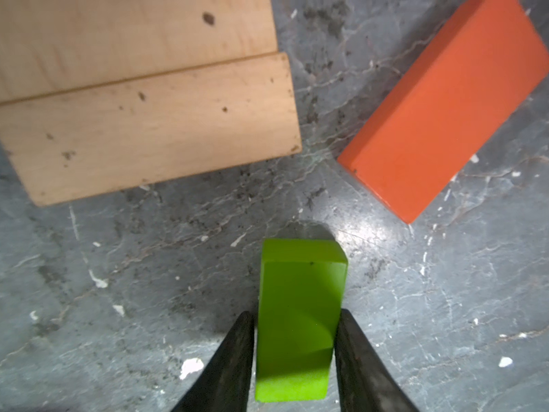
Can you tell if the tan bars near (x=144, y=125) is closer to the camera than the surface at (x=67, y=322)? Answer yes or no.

Yes.

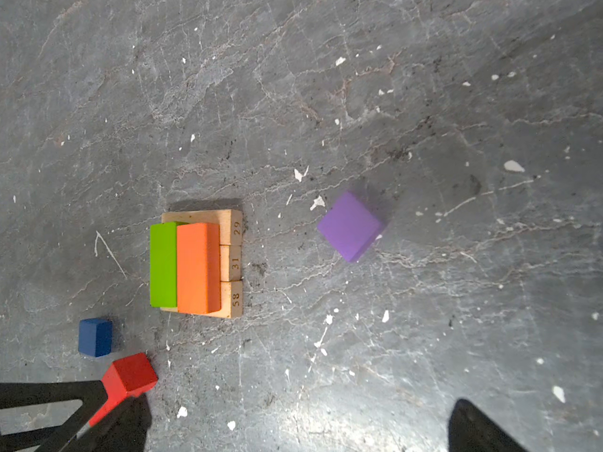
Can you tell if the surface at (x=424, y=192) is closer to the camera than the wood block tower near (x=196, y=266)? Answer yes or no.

Yes.

